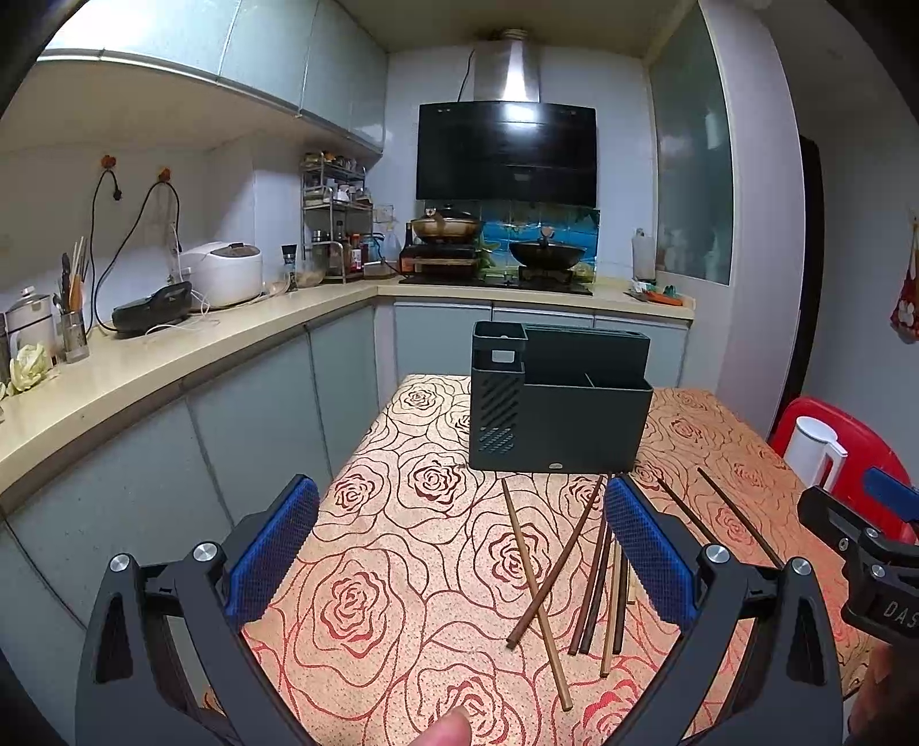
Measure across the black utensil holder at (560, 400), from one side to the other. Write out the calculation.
Real size ≈ 16.9 cm
Edges: (558, 472), (563, 328)
Size in pixels = √((563 - 558)² + (472 - 328)²) = 144 px
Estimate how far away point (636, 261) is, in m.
1.50
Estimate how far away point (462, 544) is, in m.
0.30
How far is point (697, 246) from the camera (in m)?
1.03
